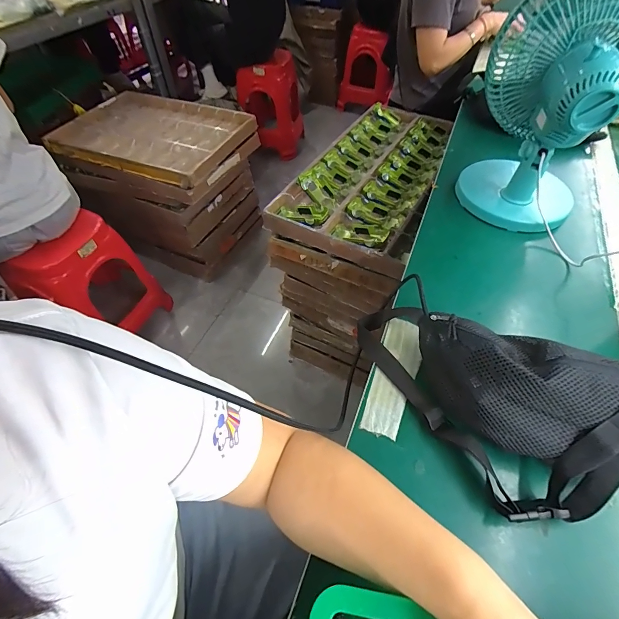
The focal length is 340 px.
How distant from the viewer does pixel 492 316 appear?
1.600 ft

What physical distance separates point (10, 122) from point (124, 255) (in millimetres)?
444

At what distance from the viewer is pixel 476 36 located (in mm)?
1038

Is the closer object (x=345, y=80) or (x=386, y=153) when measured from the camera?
(x=386, y=153)

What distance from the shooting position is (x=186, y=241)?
1.313m

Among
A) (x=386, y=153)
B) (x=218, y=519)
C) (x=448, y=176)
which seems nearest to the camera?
(x=218, y=519)

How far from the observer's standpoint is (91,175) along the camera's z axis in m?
1.227

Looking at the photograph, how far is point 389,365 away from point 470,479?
5.82 inches

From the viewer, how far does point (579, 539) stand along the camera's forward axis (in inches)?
12.56

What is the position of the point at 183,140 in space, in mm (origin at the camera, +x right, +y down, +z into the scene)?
(-468, -628, 1260)

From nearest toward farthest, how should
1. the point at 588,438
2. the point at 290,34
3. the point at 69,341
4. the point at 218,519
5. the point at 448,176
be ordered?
the point at 69,341 → the point at 588,438 → the point at 218,519 → the point at 448,176 → the point at 290,34

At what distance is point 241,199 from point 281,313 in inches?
21.19

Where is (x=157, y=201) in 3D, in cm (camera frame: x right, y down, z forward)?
(-53.7, -38.0, 119.6)

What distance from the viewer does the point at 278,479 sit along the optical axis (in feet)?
1.016

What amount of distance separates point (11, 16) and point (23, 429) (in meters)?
1.477

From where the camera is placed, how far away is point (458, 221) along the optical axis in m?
0.601

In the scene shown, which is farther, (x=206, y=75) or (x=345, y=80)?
(x=345, y=80)

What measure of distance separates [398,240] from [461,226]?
148 millimetres

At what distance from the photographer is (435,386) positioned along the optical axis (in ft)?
1.310

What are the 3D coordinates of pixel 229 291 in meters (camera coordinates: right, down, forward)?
(-0.353, -0.081, 1.490)

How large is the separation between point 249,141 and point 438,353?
1230mm

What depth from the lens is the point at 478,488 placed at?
344 mm

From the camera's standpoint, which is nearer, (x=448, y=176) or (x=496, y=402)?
(x=496, y=402)
